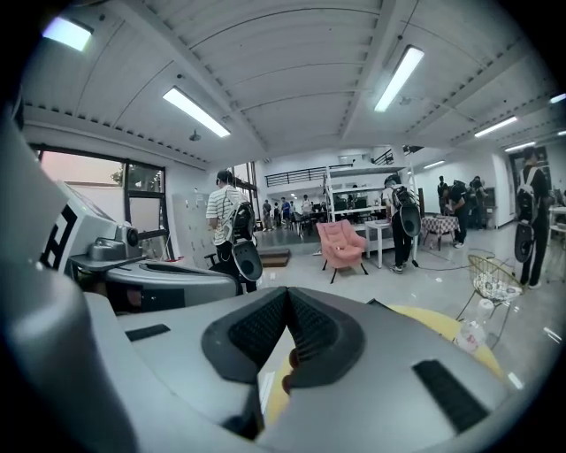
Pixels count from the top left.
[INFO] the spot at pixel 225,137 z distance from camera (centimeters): 250.7
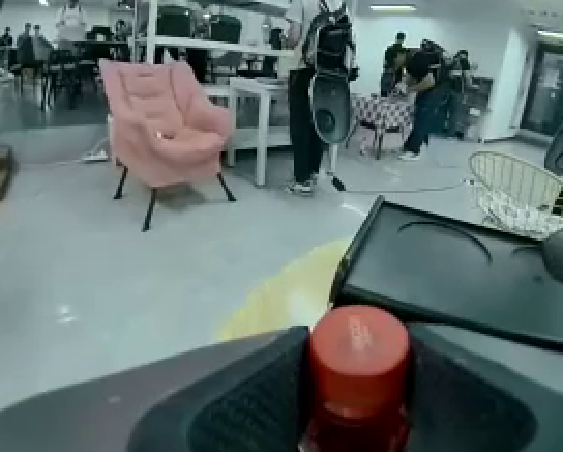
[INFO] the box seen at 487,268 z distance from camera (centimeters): 21.2
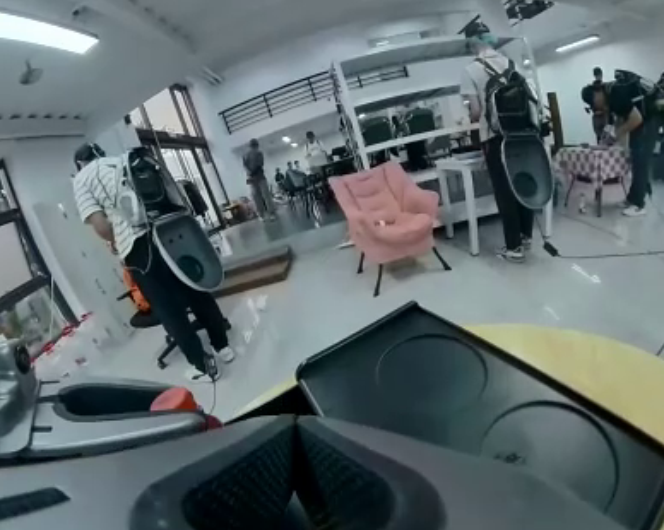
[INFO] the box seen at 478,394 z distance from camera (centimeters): 15.3
